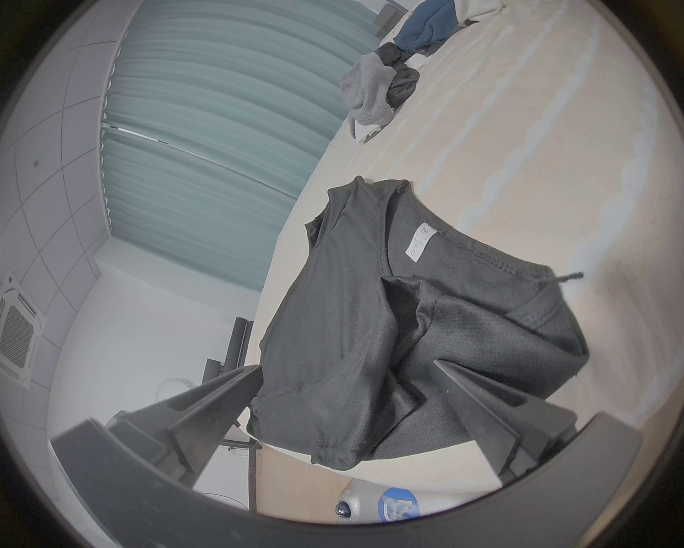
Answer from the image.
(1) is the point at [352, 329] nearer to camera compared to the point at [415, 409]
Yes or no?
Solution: No
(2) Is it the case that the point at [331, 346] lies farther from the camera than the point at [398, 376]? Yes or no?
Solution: Yes
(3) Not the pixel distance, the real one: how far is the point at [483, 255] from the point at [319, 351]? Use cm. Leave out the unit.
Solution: 20.4
